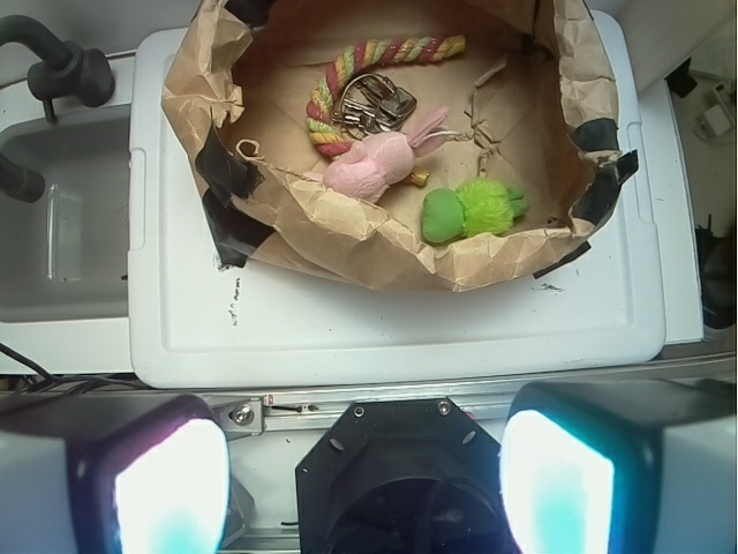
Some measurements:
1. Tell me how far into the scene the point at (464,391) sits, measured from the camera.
Approx. 27.3cm
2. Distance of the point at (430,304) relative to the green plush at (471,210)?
Approx. 7.1cm
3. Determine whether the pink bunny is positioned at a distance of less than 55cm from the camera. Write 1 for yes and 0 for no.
1
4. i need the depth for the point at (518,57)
Approx. 27.5cm
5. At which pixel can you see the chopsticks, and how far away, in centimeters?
I can't tell, because I don't see any chopsticks.
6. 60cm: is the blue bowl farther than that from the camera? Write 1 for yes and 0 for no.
This photo doesn't show any blue bowl.
